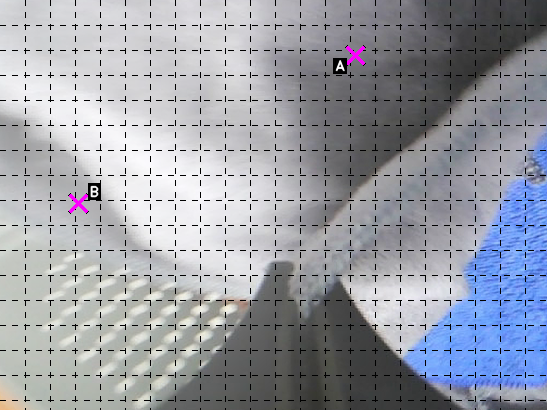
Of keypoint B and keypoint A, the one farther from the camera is keypoint B.
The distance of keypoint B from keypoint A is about 12.5 centimetres.
